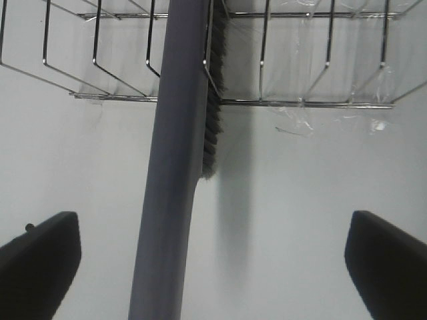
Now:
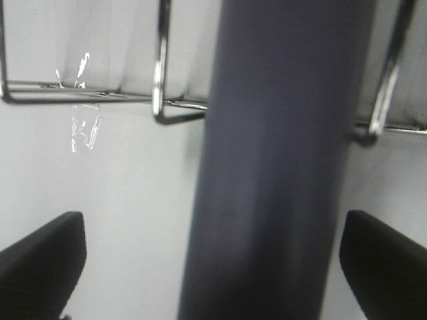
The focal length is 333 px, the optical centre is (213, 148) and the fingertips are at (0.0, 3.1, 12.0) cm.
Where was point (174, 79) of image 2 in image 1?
[146, 87]
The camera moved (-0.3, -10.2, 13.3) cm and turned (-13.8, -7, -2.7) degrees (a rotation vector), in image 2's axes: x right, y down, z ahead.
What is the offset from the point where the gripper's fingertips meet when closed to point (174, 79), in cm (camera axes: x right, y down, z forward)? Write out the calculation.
Same point in image 1: (146, 87)
Lens distortion: small
Without the rotation = (146, 87) rotated by (13.8, 7, 2.7) degrees = (189, -2)
Parallax in y = -2 - 79 = -81 px
Pixels from centre = -2 - 148 = -150 px
Depth = (focal length × move down - pixels from centre × move ahead) / parallax = (333 × (-10.2) - (-150) × 13.3) / (-81) = (-3396.6 - (-1995)) / (-81) = -1401.6 / (-81) = 17.3 cm
Right of the camera = (x - centre x) × depth / focal length = (174 - 213) × 17.3 / 333 = -2.0 cm
Down from the camera = (y - centre y) × depth / focal length = (79 - 148) × 17.3 / 333 = -3.6 cm
Offset = (right, down, depth) - fingertips = (-2.0, -3.6, 17.3) - (0.0, 3.1, 12.0) = (-2.0, -6.7, 5.3) cm
Between the fingers? no
